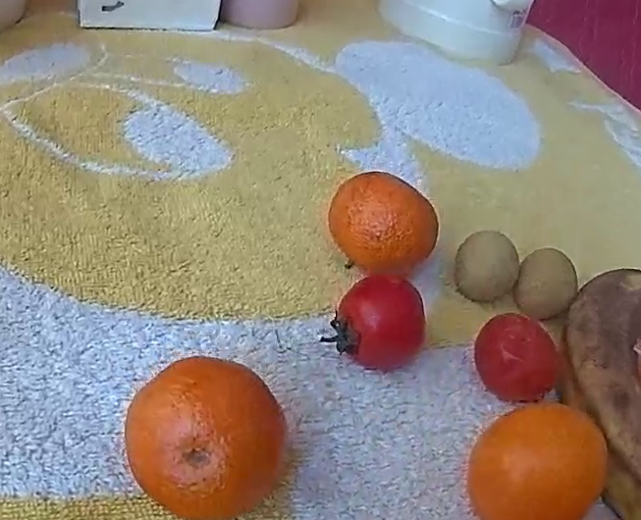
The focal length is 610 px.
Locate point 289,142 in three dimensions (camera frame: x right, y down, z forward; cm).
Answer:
(-1.4, -5.6, 28.3)

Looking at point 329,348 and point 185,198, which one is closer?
point 329,348

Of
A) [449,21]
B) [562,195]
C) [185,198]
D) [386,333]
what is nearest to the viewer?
[386,333]

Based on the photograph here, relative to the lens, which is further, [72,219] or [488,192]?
[488,192]

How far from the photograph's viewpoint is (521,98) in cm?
40.1

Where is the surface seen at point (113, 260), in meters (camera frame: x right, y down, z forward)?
(-0.071, -0.001, 0.200)

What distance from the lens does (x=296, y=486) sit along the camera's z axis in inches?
6.05

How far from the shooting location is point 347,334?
0.594ft

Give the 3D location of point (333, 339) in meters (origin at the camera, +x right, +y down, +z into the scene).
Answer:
(0.004, 0.024, 0.184)

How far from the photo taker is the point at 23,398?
152 mm

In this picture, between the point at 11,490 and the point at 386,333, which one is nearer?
the point at 11,490

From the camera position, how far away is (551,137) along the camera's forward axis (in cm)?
36.8

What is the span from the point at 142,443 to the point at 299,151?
0.181 meters

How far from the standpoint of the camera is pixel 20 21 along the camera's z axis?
0.355 meters

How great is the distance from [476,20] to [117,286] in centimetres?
37.2

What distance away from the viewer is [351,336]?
7.08 inches

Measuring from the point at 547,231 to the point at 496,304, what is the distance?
7.4cm

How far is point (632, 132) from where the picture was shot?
1.418 feet

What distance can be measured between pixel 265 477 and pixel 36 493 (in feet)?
0.197

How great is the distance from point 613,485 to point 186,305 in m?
0.149

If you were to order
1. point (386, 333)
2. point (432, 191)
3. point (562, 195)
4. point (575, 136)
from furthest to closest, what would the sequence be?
point (575, 136) → point (562, 195) → point (432, 191) → point (386, 333)

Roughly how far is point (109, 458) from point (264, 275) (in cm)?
8.8

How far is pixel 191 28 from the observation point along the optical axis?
378 mm
